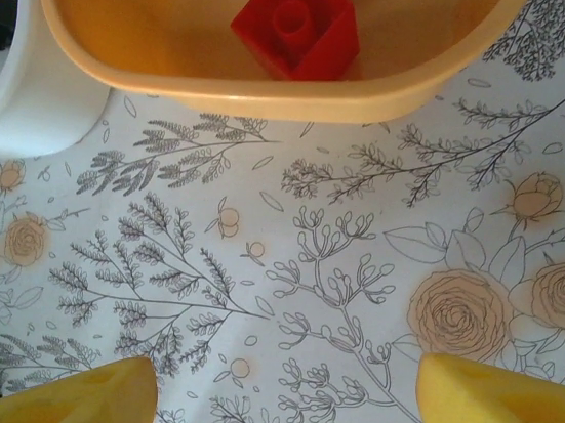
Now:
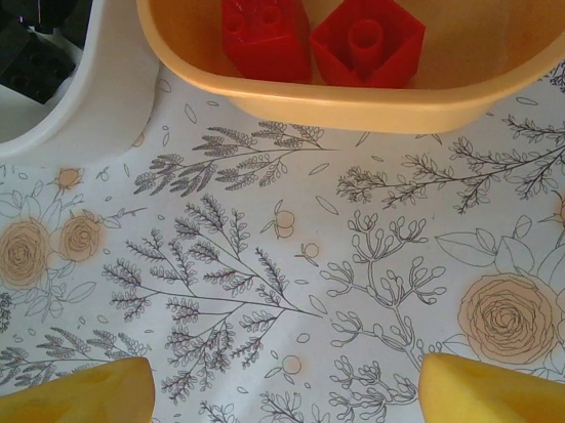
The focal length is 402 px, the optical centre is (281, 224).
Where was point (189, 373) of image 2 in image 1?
hidden
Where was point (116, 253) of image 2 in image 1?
[61, 256]
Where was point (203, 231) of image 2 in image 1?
[147, 232]
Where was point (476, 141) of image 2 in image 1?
[425, 128]
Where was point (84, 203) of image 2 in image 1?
[27, 205]
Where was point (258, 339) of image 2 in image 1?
[206, 342]
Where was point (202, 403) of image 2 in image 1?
hidden
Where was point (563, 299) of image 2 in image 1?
[515, 295]
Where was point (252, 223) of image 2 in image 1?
[196, 222]
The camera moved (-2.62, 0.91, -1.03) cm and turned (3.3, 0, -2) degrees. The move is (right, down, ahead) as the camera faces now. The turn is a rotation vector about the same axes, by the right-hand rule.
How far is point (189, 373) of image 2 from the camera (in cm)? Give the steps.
Same point in image 1: hidden, so can't triangulate
Depth ≈ 20.1 cm
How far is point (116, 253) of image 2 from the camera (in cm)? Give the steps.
Same point in image 1: (61, 256)
Lens distortion: small
With the camera's turn undone = (61, 256) rotated by (-3.3, 0, 2) degrees = (58, 272)
Shift in x = 58 − 116 = -58 px
Pixels from centre = 58 − 281 = -223 px
Depth = (focal length × move right − pixels from centre × move ahead) / shift = (402 × (-2.62) − (-223) × (-1.03)) / (-58) = (-1053.24 − 229.69) / (-58) = -1282.93 / (-58) = 22.1 cm
